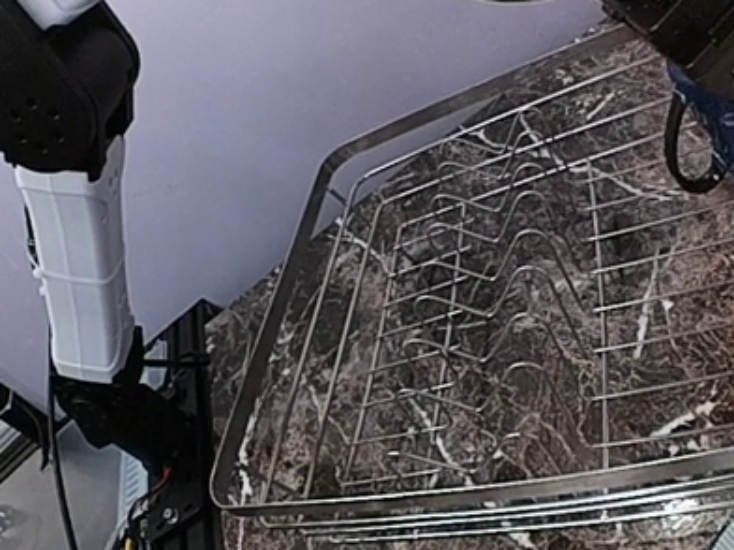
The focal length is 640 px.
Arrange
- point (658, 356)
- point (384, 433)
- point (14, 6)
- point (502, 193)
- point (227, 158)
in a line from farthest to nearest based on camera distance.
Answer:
point (227, 158)
point (502, 193)
point (384, 433)
point (658, 356)
point (14, 6)

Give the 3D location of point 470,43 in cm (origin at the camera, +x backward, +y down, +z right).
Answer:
(-66.8, -25.3, 11.4)

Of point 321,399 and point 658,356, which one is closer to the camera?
point 658,356

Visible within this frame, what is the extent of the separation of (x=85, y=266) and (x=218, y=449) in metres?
0.218

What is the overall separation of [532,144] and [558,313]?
202 millimetres

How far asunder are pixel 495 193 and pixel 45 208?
357 millimetres

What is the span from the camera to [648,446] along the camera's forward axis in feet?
1.030

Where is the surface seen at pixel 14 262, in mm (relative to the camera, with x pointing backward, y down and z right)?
(-656, -20, -400)

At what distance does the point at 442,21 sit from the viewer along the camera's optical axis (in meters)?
0.650

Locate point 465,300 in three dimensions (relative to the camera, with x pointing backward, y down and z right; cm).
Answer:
(-47.9, 1.9, 7.4)

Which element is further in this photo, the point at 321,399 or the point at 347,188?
the point at 347,188

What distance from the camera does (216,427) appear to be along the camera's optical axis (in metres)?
0.558

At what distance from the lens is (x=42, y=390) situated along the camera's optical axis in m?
0.743

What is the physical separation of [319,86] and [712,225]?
42.0 centimetres

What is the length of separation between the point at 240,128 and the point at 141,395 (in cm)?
29.7

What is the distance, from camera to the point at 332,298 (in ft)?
1.922

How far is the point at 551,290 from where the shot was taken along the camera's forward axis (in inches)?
17.03

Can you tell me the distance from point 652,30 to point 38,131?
12.19 inches

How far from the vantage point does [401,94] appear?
26.78 inches

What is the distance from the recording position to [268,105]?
65.0 centimetres

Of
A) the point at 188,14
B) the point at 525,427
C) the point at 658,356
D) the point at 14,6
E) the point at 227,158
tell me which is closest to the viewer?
the point at 14,6

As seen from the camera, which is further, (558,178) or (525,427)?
(558,178)

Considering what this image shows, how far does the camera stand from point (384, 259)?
57.7 centimetres
